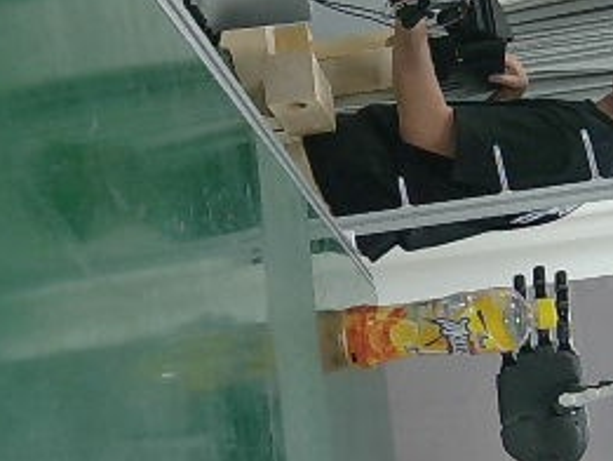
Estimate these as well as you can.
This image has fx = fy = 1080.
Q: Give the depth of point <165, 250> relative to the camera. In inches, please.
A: 19.5 in
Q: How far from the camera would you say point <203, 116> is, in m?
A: 0.621 m
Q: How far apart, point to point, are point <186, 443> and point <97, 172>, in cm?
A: 14.2 cm
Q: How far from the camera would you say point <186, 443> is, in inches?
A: 19.3 in
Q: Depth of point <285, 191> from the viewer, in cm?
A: 87.5 cm
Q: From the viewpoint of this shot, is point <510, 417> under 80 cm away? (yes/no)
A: no
